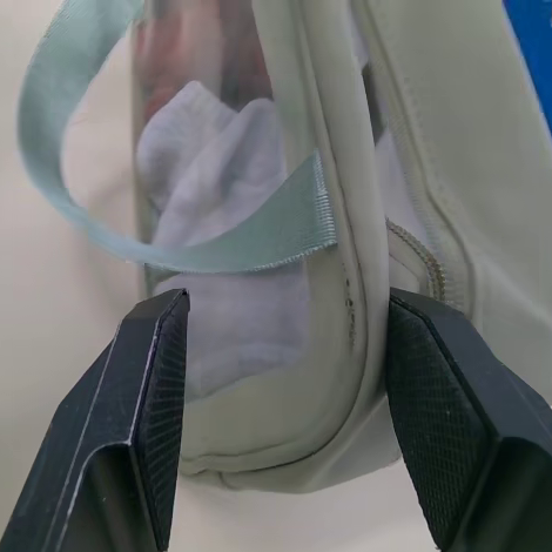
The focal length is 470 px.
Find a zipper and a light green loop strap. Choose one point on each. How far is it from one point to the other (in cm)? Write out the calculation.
Zipper: pixel (438, 281), depth ≈ 9.9 cm
Light green loop strap: pixel (294, 223), depth ≈ 9.6 cm
Offset in the image plane ≈ 3.4 cm
Depth offset = 9.9 - 9.6 = 0.3 cm
Total distance = sqrt(offset in the image plane^2 + depth offset^2) = sqrt(3.4^2 + 0.3^2) = 3.4 cm
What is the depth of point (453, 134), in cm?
11.1
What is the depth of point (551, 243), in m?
0.105
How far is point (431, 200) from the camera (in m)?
0.107
